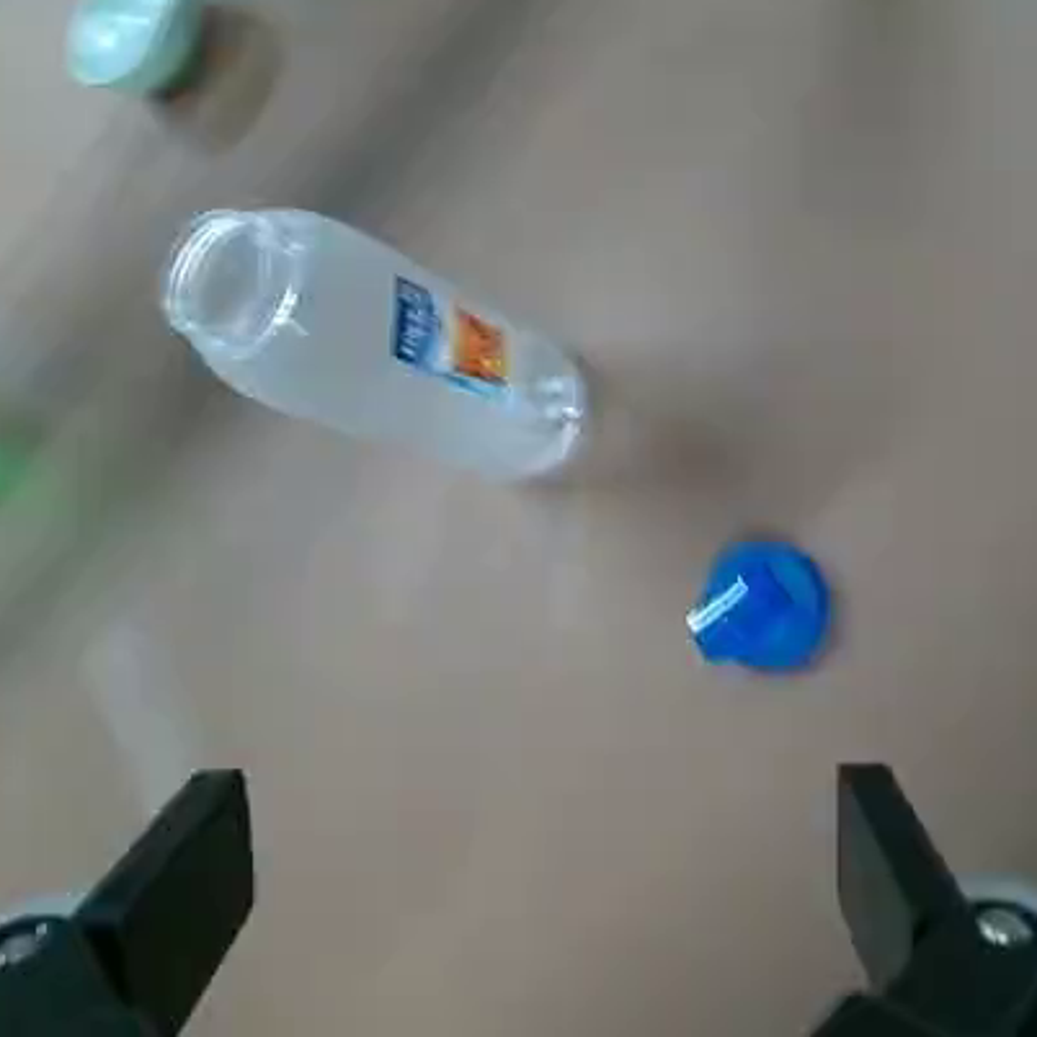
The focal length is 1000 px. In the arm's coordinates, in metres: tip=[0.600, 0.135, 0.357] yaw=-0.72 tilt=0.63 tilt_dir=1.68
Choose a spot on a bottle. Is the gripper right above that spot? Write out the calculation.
Bottle: pixel (331, 328)
Where the gripper would land: (963, 740)
Gap right in the picture: about -0.204 m
Gap up in the picture: about 0.169 m
Picture right, in the arm's axes = (cos(yaw), sin(yaw)) = (cos(-0.72), sin(-0.72)) = (0.752, -0.659)
Picture up, in the arm's axes = (-sin(yaw), cos(yaw)) = (0.659, 0.752)
Move = gap right * picture right + gap up * picture up = -0.204 * (0.752, -0.659) + 0.169 * (0.659, 0.752) = (-0.042, 0.262) m
New position = tip + move = (0.600, 0.135) + (-0.042, 0.262) = (0.558, 0.397) m
Distance to move = sqrt((-0.042)^2 + 0.262^2) = 0.265 m
Lined up (within 0.02 m)? 0.265 >= 0.02, so no
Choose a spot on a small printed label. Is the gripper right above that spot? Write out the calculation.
Small printed label: pixel (439, 339)
Where the gripper would land: (963, 740)
Gap right in the picture: about -0.194 m
Gap up in the picture: about 0.183 m
Picture right, in the arm's axes = (cos(yaw), sin(yaw)) = (cos(-0.72), sin(-0.72)) = (0.752, -0.659)
Picture up, in the arm's axes = (-sin(yaw), cos(yaw)) = (0.659, 0.752)
Move = gap right * picture right + gap up * picture up = -0.194 * (0.752, -0.659) + 0.183 * (0.659, 0.752) = (-0.025, 0.265) m
New position = tip + move = (0.600, 0.135) + (-0.025, 0.265) = (0.575, 0.400) m
Distance to move = sqrt((-0.025)^2 + 0.265^2) = 0.266 m
Lined up (within 0.02 m)? 0.266 >= 0.02, so no
